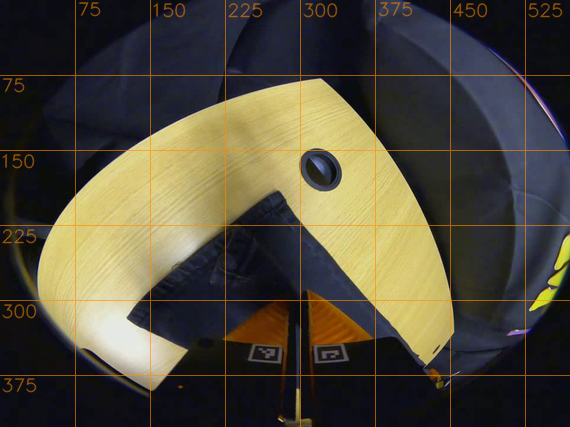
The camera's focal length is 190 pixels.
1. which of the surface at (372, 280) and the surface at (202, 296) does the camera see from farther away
the surface at (372, 280)
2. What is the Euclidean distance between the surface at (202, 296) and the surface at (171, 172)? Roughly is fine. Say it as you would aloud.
fourteen centimetres
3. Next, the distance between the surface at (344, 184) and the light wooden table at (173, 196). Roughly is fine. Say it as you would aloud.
twenty centimetres
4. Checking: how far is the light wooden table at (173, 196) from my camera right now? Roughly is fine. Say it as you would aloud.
sixteen centimetres
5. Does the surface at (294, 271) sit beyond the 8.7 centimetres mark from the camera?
yep
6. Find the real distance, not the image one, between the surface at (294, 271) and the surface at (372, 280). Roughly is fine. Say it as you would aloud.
thirteen centimetres
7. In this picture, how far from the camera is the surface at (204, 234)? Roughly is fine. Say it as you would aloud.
seventeen centimetres
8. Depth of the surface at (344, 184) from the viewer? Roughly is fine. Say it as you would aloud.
twenty-four centimetres
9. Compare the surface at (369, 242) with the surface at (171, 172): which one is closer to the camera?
the surface at (171, 172)
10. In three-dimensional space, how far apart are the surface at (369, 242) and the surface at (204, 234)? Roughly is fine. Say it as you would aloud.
twenty-one centimetres
